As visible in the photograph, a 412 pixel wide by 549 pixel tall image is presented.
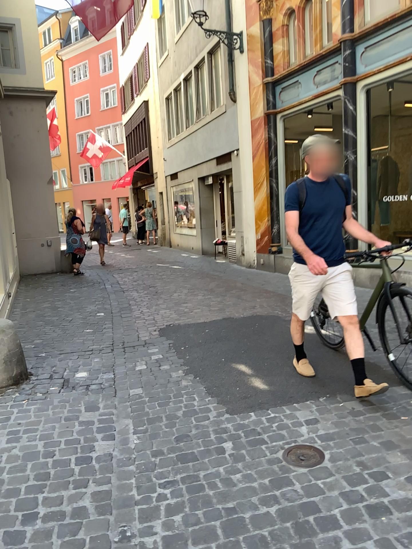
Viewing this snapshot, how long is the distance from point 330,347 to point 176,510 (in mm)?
2290

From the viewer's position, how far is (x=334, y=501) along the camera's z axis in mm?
1952

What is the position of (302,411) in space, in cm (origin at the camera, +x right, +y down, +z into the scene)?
(58, 84, 278)

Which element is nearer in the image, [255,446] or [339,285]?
[255,446]

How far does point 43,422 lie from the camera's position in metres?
2.84

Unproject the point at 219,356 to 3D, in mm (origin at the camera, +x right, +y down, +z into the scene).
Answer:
(104, 717, 3938)

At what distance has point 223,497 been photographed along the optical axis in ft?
6.74

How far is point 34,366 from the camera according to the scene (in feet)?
12.7

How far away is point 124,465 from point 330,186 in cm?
213

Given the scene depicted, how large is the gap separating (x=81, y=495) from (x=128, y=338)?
2.59 metres

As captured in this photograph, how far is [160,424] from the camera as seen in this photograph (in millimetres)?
2752

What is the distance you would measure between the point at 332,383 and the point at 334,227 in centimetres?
108

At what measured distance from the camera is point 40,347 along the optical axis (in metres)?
4.46

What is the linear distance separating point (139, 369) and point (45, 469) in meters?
1.46

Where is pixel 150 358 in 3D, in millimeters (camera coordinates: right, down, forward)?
(-499, 752, 4027)

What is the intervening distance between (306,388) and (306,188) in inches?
53.0

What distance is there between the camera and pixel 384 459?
2.23m

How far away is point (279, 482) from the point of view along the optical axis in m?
2.12

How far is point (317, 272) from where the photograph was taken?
109 inches

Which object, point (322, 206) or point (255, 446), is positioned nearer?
point (255, 446)
